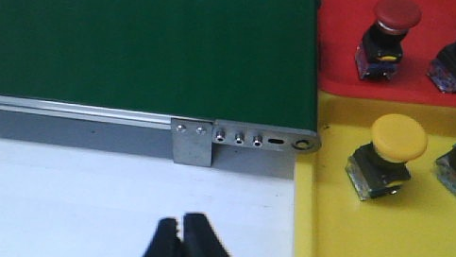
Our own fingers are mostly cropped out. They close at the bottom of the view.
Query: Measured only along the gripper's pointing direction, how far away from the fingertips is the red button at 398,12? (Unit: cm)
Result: 30.5 cm
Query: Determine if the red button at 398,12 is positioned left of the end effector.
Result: no
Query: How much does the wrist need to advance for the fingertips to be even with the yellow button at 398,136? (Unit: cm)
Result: 20.8 cm
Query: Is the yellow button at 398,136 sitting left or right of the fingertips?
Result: right
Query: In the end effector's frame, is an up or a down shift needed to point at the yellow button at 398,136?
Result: down
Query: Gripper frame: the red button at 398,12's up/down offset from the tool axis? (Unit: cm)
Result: 2.1 cm up
